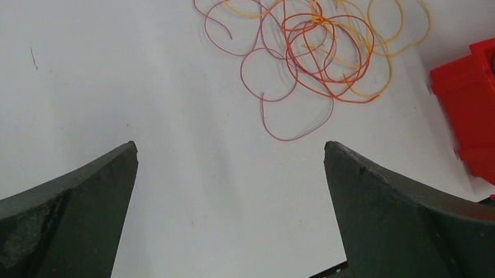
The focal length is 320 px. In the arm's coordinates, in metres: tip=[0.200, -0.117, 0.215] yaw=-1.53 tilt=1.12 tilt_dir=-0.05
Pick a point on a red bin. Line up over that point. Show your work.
Red bin: at (464, 82)
Going straight down, the gripper lands at: (199, 170)
Gap right in the picture: about 0.306 m
Gap up in the picture: about 0.099 m
Picture right, in the arm's axes = (cos(yaw), sin(yaw)) = (cos(-1.53), sin(-1.53)) = (0.041, -0.999)
Picture up, in the arm's axes = (-sin(yaw), cos(yaw)) = (0.999, 0.041)
Move = gap right * picture right + gap up * picture up = 0.306 * (0.041, -0.999) + 0.099 * (0.999, 0.041) = (0.111, -0.302) m
Goal = tip + move = (0.200, -0.117) + (0.111, -0.302) = (0.311, -0.419) m
Length of the move = sqrt(0.111^2 + (-0.302)^2) = 0.322 m
Lined up to begin with (within 0.02 m)? 0.322 >= 0.02, so no
